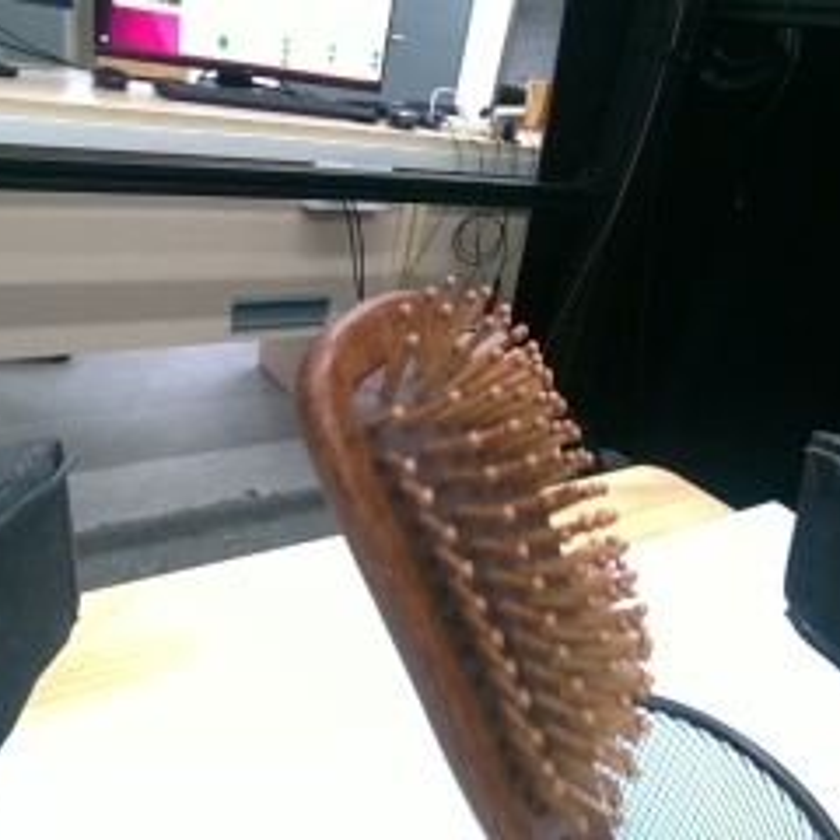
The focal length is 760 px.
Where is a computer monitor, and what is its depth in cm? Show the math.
Position in the image: (316, 43)
Edges: (96, 45), (386, 45)
Apparent size = 386 - 96 = 290 px
Physical size ~ 60.3 cm
Depth = focal length * physical size / apparent size = 760 * 60.3 / 290 = 158.0 cm
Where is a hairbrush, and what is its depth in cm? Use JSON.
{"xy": [439, 432], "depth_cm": 14.7}
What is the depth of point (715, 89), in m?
1.27
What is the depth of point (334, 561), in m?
0.44
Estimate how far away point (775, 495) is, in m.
1.34
